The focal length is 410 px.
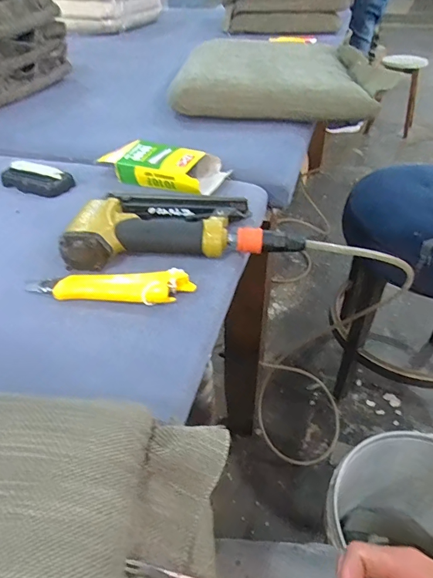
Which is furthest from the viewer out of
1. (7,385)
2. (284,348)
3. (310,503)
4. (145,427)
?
(284,348)

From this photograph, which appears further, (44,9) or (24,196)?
(44,9)

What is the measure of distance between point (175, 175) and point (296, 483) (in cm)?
85.2

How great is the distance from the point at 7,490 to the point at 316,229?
182.2 centimetres

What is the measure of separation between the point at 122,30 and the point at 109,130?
112.8 cm

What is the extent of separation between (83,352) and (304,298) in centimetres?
133.7

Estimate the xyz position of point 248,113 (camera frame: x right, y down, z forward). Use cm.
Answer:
(5.8, -31.7, 73.4)

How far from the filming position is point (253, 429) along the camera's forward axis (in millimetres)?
1108

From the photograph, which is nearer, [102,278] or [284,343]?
[102,278]

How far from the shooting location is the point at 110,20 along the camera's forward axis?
61.59 inches

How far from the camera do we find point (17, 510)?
7.69 inches

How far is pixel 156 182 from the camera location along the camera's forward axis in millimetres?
575

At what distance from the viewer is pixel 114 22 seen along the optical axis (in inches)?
61.59

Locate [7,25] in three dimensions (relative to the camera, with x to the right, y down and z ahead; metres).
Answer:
(-0.425, -0.535, 0.824)

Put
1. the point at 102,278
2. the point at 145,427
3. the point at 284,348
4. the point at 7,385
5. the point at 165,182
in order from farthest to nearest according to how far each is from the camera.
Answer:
the point at 284,348 → the point at 165,182 → the point at 102,278 → the point at 7,385 → the point at 145,427

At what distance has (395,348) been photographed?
53.99 inches

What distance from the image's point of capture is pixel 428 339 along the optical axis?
139.0cm

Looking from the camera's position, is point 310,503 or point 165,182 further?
point 310,503

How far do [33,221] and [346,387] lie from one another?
1.03 metres

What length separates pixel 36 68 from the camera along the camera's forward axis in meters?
0.93

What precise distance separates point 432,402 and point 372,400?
0.17m

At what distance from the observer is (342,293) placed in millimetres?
1347

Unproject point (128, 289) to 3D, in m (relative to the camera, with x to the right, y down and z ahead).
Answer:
(-0.088, 0.000, 0.404)
